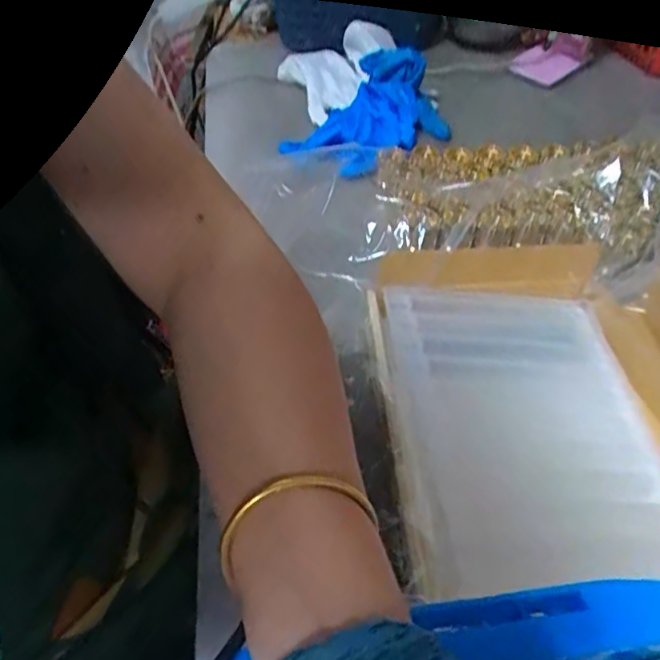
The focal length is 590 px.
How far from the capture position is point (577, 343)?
1.341 ft

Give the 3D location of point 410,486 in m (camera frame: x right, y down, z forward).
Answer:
(0.045, 0.087, 0.326)

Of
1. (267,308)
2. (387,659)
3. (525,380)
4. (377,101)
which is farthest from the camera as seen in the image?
(377,101)

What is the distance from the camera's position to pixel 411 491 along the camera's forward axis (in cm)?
32.4

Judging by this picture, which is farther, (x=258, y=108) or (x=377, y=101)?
(x=258, y=108)

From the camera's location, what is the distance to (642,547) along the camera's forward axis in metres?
0.317

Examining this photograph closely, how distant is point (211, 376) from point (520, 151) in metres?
0.429

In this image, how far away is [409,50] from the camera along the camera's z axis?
2.111 ft

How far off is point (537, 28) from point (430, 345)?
1.741 feet

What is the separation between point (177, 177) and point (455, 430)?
206 millimetres

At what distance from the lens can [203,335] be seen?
26.0 cm

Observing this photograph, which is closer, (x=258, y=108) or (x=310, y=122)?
(x=310, y=122)

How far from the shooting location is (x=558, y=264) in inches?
16.64

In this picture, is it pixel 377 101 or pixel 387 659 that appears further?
pixel 377 101

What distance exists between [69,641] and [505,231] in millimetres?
423

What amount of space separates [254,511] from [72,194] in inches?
6.21

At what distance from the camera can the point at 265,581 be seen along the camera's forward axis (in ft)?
0.706

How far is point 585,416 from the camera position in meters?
0.363

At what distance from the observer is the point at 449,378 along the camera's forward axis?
37.5 cm

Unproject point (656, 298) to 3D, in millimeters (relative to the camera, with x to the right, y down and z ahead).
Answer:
(222, -22, 400)

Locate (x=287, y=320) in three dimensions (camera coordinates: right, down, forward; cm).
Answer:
(-2.0, -0.4, 27.6)

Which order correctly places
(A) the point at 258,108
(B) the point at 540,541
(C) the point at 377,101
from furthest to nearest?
1. (A) the point at 258,108
2. (C) the point at 377,101
3. (B) the point at 540,541

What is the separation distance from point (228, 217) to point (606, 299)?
28.2cm
